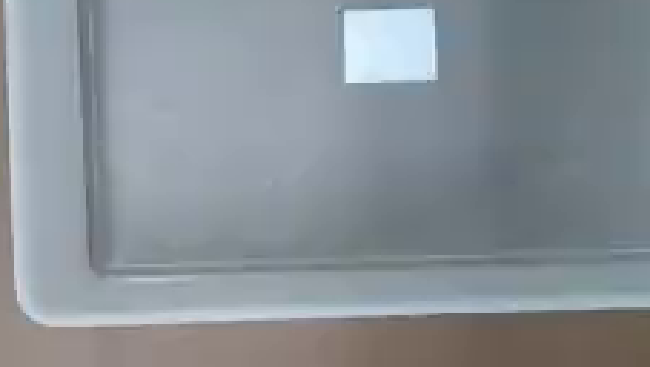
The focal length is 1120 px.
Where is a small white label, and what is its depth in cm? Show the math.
Location: (387, 44)
Opposite edges: (342, 47), (436, 47)
Span in pixels = 436 − 342 = 94 px
True span ≈ 4.7 cm
Depth = focal length × true span / span in pixels = 1120 × 4.7 / 94 = 56.0 cm
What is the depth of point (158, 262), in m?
0.561
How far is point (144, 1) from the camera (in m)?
0.553
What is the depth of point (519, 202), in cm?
56.0
